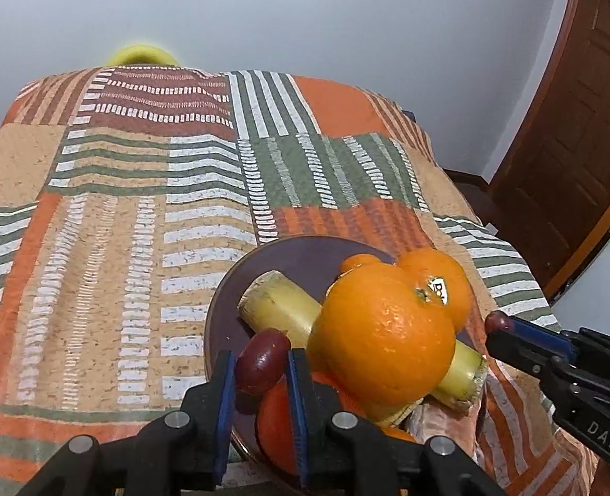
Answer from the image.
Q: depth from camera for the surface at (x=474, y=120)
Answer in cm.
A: Approx. 162.9 cm
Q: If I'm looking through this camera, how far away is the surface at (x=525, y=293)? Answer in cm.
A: Approx. 30.3 cm
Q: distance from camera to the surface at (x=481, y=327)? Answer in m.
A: Approx. 0.248 m
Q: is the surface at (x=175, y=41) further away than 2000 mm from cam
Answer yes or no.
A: No
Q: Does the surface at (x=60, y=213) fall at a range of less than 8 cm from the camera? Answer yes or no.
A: No
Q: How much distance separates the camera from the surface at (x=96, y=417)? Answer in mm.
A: Approx. 118 mm
